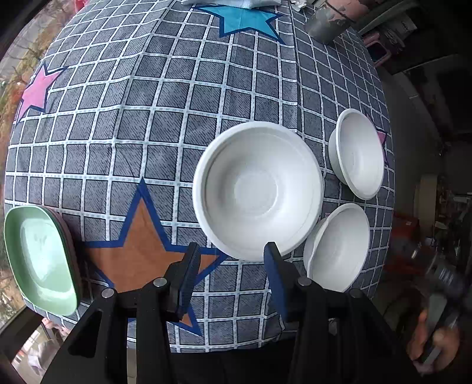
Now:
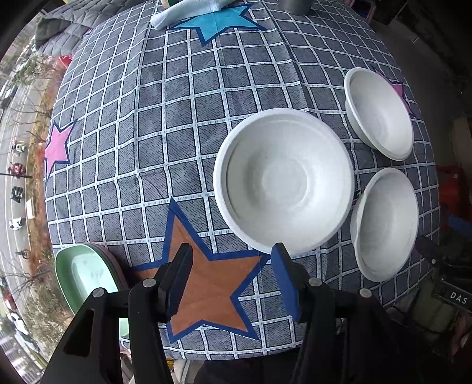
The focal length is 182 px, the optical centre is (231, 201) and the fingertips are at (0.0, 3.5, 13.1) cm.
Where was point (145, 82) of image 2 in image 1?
[150, 51]
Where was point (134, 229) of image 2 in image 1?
[94, 202]
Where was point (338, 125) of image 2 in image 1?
[317, 153]
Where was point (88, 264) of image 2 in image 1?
[35, 228]
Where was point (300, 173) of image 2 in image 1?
[271, 187]
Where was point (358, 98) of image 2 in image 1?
[344, 134]
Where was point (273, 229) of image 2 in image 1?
[233, 232]
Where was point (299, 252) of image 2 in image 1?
[254, 259]
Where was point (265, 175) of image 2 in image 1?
[239, 180]
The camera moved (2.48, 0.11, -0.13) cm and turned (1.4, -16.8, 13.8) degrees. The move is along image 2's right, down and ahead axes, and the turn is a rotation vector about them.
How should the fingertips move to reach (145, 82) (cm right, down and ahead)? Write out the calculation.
In image 1: (150, 51)
Lens distortion: too large to triangulate
Depth by eye ~ 19.8 cm
Right of the camera ~ -12.4 cm
Down from the camera ~ -17.0 cm
Offset = (right, down, depth) - fingertips = (-12.4, -17.0, 19.8) - (0.0, 3.5, 13.1) = (-12.4, -20.5, 6.7) cm
Is that point where the fingertips would close? no
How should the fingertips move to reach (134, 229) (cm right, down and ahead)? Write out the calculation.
In image 1: (94, 202)
Lens distortion: too large to triangulate
Depth by eye ~ 20.2 cm
Right of the camera ~ -12.2 cm
Down from the camera ~ 3.6 cm
Offset = (right, down, depth) - fingertips = (-12.2, 3.6, 20.2) - (0.0, 3.5, 13.1) = (-12.2, 0.1, 7.1) cm
Is that point where the fingertips would close? no
